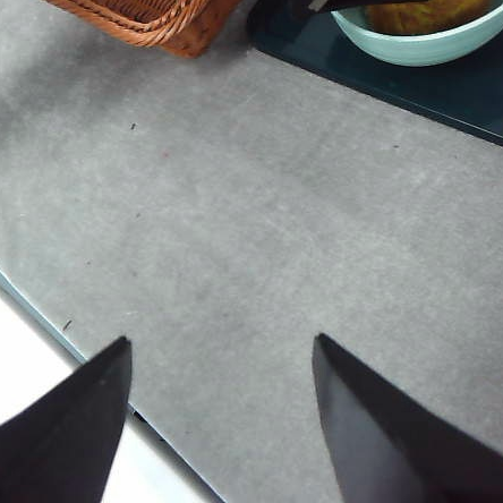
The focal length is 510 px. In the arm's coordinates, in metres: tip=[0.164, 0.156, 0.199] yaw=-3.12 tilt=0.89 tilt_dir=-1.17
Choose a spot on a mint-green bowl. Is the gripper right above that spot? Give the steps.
Mint-green bowl: pixel (381, 47)
Going straight down, the gripper lands at: (354, 416)
Gap right in the image ~ 0.043 m
Gap up in the image ~ 0.191 m
Image right, in the arm's axes = (cos(yaw), sin(yaw)) = (cos(-3.12), sin(-3.12)) = (-1.000, -0.022)
Image up, in the arm's axes = (-sin(yaw), cos(yaw)) = (0.022, -1.000)
Move = gap right * image right + gap up * image up = 0.043 * (-1.000, -0.022) + 0.191 * (0.022, -1.000) = (-0.039, -0.192) m
Target = tip + move = (0.164, 0.156) + (-0.039, -0.192) = (0.125, -0.036) m
Distance to move = sqrt((-0.039)**2 + (-0.192)**2) = 0.196 m
Lined up (within 0.02 m)? 0.196 >= 0.02, so no
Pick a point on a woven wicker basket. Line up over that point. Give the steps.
Woven wicker basket: pixel (171, 20)
Going straight down, the gripper lands at: (354, 416)
Gap right in the image ~ -0.081 m
Gap up in the image ~ 0.239 m
Image right, in the arm's axes = (cos(yaw), sin(yaw)) = (cos(-3.12), sin(-3.12)) = (-1.000, -0.022)
Image up, in the arm's axes = (-sin(yaw), cos(yaw)) = (0.022, -1.000)
Move = gap right * image right + gap up * image up = -0.081 * (-1.000, -0.022) + 0.239 * (0.022, -1.000) = (0.086, -0.237) m
Target = tip + move = (0.164, 0.156) + (0.086, -0.237) = (0.250, -0.081) m
Distance to move = sqrt(0.086**2 + (-0.237)**2) = 0.252 m
Lined up before the move (within 0.02 m)? 0.252 >= 0.02, so no
